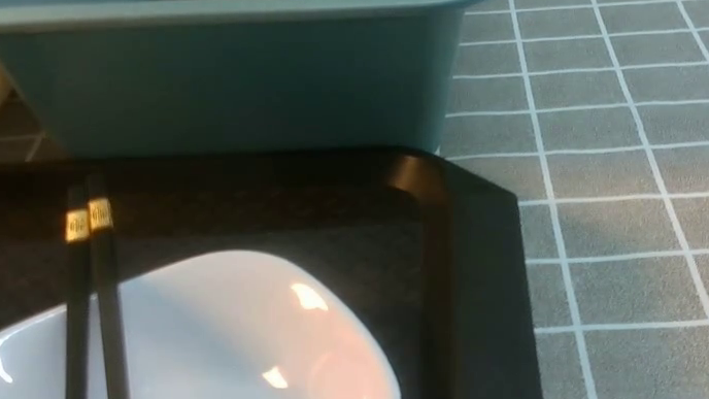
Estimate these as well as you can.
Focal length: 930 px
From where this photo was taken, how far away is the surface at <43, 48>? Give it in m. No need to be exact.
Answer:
0.38 meters
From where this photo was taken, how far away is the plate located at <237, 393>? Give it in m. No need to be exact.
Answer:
0.30 meters
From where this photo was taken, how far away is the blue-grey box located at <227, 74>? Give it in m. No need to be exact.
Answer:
0.39 meters
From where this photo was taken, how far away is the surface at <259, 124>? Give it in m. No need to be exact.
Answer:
0.41 meters
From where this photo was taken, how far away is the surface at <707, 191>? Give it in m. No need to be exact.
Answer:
0.38 meters
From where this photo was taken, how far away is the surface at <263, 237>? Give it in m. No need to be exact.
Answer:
0.39 meters
